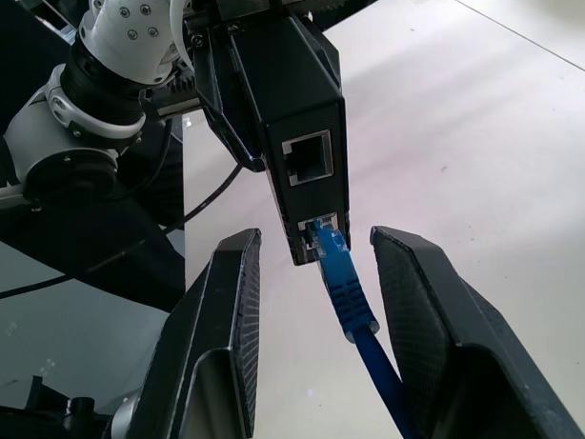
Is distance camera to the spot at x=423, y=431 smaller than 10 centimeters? yep
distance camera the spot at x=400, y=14 49.6 centimeters
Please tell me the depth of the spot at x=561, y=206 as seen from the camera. 25.0 centimeters
